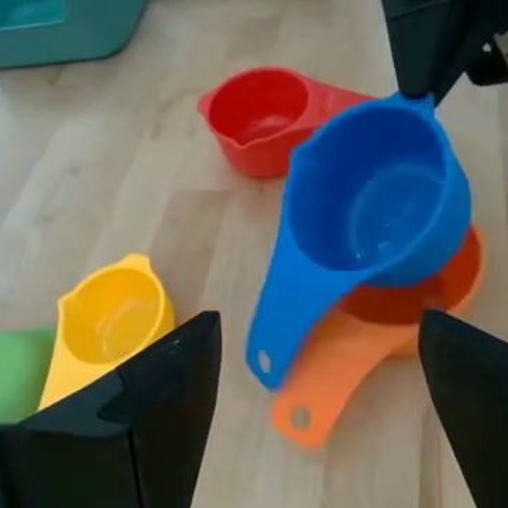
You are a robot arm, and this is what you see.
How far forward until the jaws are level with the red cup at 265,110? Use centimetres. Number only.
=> 26.7
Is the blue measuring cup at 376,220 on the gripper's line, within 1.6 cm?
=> no
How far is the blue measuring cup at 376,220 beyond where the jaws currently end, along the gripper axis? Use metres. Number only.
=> 0.106
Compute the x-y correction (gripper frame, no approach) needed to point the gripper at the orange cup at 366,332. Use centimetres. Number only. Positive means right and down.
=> +2.9, +4.8
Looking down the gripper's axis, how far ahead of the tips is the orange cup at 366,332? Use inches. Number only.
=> 3.5
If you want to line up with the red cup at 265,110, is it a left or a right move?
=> left
